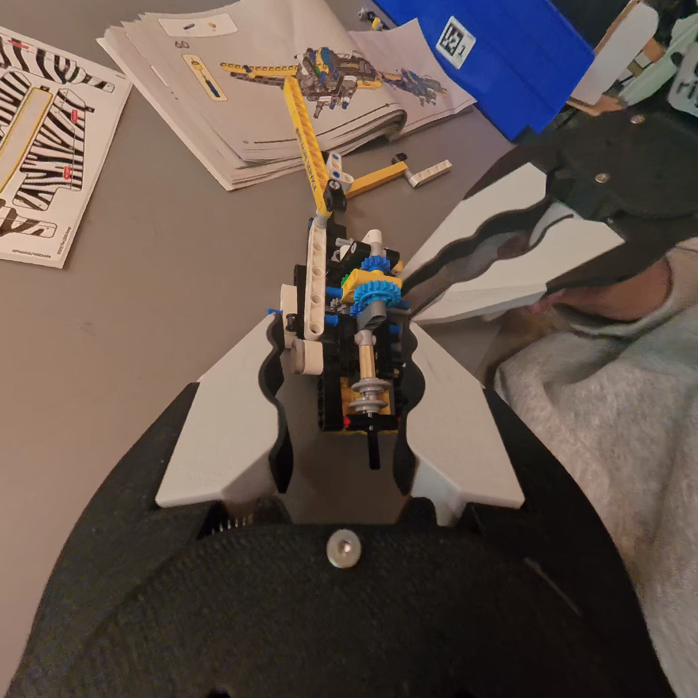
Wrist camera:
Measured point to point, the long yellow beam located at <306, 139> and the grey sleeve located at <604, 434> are 24 centimeters apart.
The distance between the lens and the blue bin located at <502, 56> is 34 centimeters.
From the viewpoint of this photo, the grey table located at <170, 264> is 15 centimeters away.
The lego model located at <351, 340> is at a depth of 14 centimeters.
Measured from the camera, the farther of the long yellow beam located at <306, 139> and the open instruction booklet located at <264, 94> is the open instruction booklet.
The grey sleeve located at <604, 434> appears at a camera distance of 17 centimeters.
